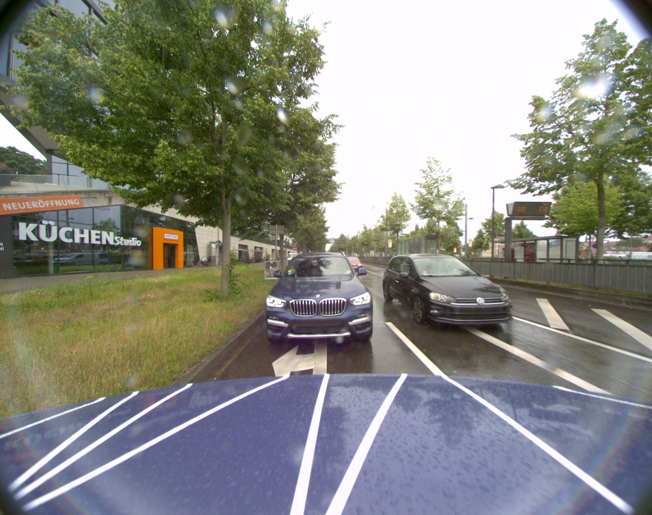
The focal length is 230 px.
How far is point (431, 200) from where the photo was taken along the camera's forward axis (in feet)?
53.4

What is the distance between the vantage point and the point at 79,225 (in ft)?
49.7

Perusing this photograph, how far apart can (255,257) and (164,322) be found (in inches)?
1851

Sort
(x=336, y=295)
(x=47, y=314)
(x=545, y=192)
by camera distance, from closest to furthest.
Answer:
(x=336, y=295) < (x=47, y=314) < (x=545, y=192)

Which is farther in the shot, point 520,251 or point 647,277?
point 520,251

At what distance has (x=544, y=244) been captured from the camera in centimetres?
2154

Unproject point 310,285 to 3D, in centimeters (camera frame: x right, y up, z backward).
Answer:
(-34, -51, -454)

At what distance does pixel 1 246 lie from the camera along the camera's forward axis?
11.7 metres

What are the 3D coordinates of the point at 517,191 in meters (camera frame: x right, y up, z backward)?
(7.43, 2.66, -8.93)

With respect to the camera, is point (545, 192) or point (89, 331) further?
point (545, 192)

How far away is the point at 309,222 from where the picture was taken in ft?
110

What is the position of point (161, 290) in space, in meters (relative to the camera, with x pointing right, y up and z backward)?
(-6.35, -1.17, -8.75)

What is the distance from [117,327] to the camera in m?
4.45

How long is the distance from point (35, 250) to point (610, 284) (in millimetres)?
39628

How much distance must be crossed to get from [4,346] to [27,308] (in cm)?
292

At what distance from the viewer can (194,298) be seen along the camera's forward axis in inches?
305

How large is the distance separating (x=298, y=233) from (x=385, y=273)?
90.9ft

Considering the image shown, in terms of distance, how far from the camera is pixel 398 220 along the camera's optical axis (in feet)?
82.9

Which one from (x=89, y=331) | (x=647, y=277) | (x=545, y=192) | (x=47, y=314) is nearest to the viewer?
(x=89, y=331)

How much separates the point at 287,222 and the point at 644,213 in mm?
35379

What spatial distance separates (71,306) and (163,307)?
2.20m

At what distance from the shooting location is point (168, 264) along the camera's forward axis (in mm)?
24675

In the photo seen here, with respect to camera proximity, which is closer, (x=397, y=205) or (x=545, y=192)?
(x=545, y=192)
